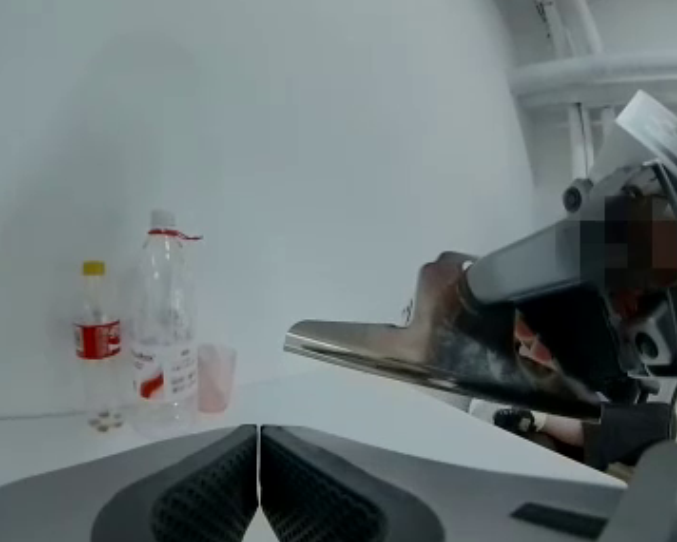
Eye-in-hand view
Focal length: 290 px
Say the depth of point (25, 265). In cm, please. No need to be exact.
24 cm

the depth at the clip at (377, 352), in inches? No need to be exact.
6 in

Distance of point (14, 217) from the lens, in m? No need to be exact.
0.22 m

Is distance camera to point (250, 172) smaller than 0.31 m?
no

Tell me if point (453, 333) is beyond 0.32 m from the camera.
no

